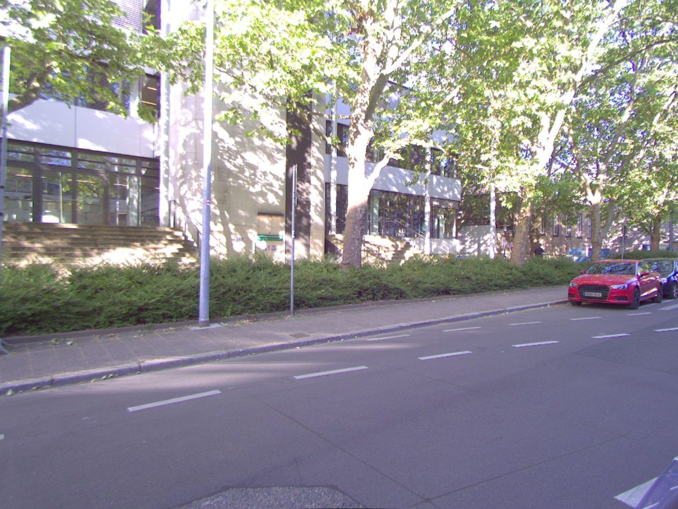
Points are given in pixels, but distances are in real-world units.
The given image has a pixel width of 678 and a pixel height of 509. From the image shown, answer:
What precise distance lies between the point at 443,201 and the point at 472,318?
24301 mm

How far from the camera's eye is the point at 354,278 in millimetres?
10881

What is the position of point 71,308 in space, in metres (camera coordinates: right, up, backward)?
(-4.41, -0.85, -7.08)

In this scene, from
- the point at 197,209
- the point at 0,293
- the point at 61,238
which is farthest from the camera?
the point at 197,209

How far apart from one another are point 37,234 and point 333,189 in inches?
490

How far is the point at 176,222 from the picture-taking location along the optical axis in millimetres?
17107

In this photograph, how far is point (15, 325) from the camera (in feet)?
21.9

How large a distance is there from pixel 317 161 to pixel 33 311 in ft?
47.3

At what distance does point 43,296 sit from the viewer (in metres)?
6.97

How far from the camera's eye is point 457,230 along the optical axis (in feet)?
139

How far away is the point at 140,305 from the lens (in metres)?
7.73

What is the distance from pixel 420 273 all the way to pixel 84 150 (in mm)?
15223

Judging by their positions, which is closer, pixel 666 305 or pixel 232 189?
pixel 666 305

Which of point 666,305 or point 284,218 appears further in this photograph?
point 284,218

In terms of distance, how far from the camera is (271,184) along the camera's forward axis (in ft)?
59.5

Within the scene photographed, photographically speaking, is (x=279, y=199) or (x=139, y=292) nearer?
(x=139, y=292)

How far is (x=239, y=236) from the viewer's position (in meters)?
17.3

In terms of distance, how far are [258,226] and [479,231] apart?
31.2 metres

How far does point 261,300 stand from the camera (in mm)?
9114

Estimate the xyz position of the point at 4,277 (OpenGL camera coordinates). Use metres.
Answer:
(-5.62, -0.37, -7.24)

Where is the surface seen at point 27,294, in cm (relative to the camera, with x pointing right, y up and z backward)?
(-496, -61, -684)

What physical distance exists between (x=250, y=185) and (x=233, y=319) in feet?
32.6

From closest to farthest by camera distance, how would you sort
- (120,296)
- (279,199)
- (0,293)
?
(0,293)
(120,296)
(279,199)
